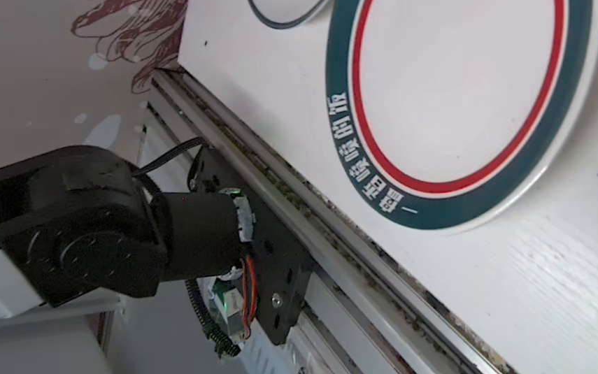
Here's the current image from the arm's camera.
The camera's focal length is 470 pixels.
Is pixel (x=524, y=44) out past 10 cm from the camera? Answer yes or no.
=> yes
